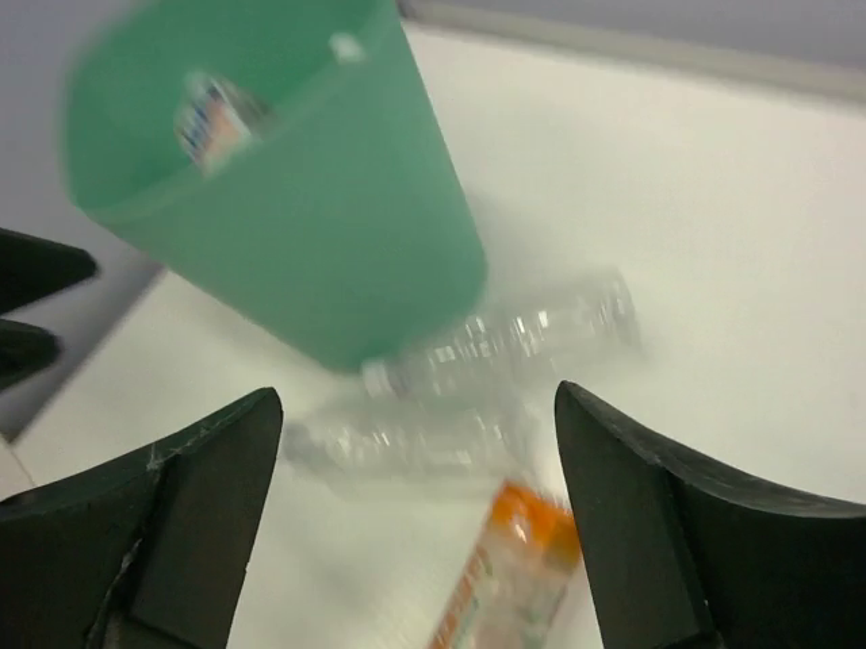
Query: how far the mint-green plastic bin at (332,230) from gripper fingers
Report lengths in inches. No need to be exact.
Result: around 7 in
Query: how much to nudge the hand left or right for the bottle at (543,337)
Report lengths in inches. No need to be exact.
Result: right by 4 in
Query: Find the distance between the bottle at (543,337) and the camera. Report lengths in inches. No need to be exact.
Result: around 17 in
